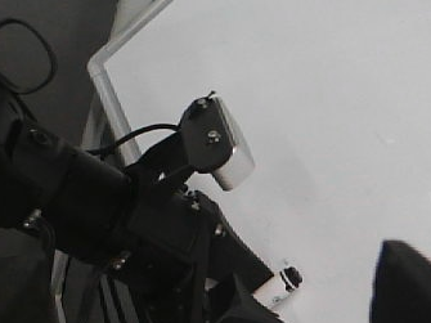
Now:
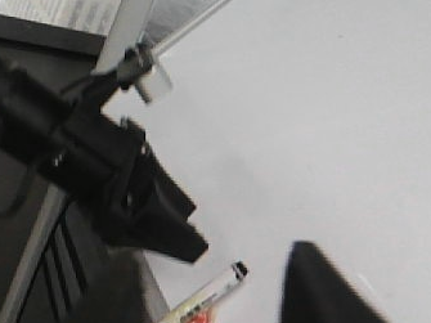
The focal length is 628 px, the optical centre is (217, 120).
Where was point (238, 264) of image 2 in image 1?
[288, 271]
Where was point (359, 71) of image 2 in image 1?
out of view
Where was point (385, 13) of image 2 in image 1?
out of view
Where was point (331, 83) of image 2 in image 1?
[411, 21]
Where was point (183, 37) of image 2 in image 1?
out of view
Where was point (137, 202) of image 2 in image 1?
moved
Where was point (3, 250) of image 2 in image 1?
hidden
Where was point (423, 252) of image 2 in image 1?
out of view
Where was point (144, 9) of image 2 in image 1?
out of view
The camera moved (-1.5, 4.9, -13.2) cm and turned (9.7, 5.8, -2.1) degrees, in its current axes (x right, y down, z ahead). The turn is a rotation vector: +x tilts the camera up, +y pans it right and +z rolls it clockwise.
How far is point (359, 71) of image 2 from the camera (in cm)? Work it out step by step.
Match in image 1: out of view, so can't triangulate
Depth by eye ≈ 60.6 cm
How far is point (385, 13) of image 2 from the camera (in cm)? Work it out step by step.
Match in image 1: out of view, so can't triangulate
Depth by eye ≈ 63.1 cm
